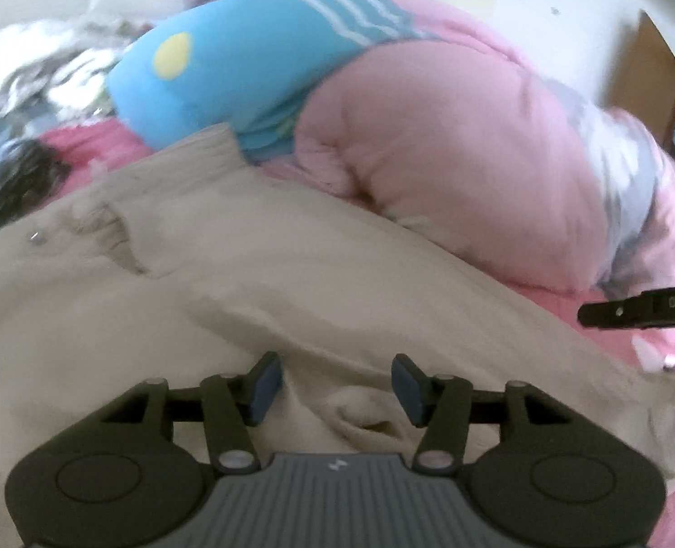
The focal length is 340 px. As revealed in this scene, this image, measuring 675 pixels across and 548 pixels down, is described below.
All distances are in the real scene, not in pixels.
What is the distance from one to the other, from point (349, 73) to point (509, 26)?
2.290 metres

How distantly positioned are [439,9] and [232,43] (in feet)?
0.740

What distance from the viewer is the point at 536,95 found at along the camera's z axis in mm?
289

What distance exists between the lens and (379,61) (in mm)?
255

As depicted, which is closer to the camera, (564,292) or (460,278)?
(460,278)

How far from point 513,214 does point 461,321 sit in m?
0.127

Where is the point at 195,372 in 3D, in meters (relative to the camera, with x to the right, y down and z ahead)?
(-0.061, 0.042, 0.131)

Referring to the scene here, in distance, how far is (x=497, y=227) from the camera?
0.297m

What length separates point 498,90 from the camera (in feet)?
0.886

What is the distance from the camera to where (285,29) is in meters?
0.256

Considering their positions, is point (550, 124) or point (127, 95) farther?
point (127, 95)

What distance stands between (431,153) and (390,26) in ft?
0.435

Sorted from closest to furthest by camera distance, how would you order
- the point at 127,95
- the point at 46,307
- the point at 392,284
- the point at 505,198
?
the point at 46,307 < the point at 392,284 < the point at 505,198 < the point at 127,95

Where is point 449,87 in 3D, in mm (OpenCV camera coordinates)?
(100, -167, 257)

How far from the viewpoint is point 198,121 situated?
0.308 metres

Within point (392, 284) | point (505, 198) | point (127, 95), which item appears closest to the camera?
point (392, 284)

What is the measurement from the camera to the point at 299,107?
30.9cm

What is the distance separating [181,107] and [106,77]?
29.2cm

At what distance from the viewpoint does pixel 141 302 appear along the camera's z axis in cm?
14.9

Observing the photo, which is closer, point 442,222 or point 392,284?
point 392,284

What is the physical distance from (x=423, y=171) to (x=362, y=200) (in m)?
0.093

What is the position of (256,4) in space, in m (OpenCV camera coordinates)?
(-0.084, -0.283, 0.262)

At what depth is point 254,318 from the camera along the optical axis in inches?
6.39
